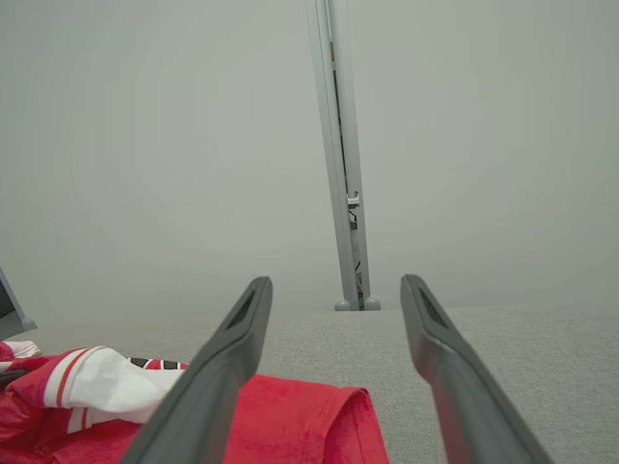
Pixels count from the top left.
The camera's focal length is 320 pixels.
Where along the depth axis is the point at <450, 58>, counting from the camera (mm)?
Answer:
That's 591 mm.
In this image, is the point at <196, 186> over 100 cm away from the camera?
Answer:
no
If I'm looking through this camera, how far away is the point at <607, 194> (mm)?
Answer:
Estimated at 582 mm.
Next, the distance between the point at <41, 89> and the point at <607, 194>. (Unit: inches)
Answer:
About 47.6 in, straight-line.
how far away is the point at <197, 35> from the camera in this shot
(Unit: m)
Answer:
Close to 0.664 m.
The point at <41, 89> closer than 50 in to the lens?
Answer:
yes
